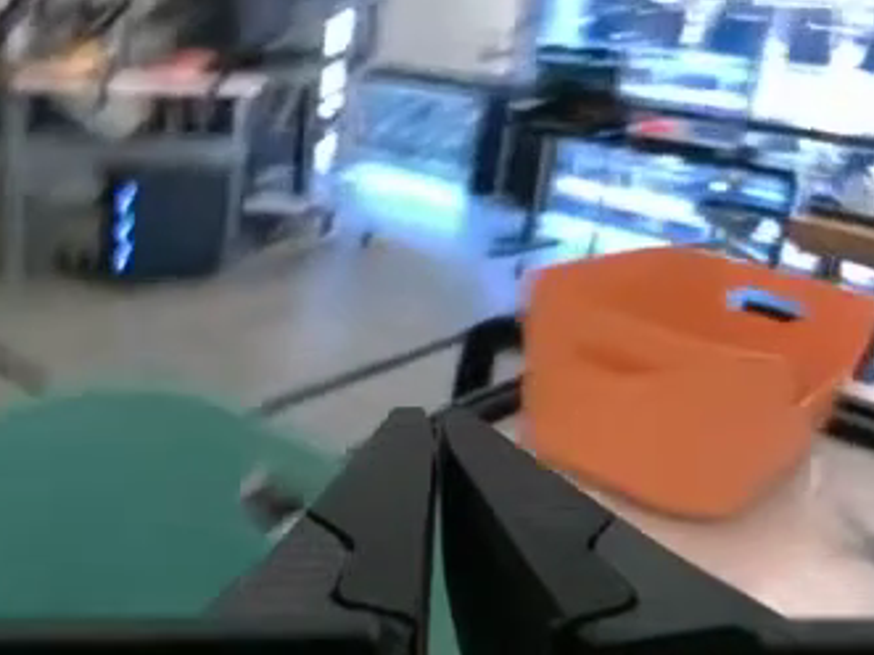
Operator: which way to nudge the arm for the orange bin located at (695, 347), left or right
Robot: Right.
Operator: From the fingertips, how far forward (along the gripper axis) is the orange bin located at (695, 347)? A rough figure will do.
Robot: Around 36 centimeters.
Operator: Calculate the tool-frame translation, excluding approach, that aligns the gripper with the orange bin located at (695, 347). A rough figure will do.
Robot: Right: 19 centimeters and down: 14 centimeters.
